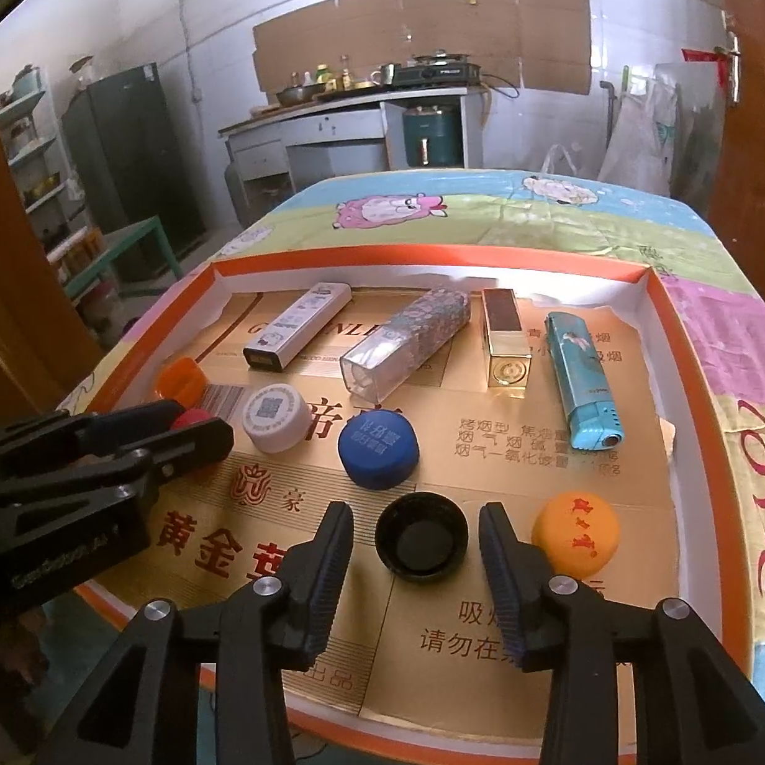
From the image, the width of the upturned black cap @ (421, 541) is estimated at three centimetres.
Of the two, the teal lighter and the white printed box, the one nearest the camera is the teal lighter.
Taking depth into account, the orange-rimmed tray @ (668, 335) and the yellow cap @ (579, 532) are eleven centimetres apart.
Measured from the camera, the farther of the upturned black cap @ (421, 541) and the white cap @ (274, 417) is the white cap.
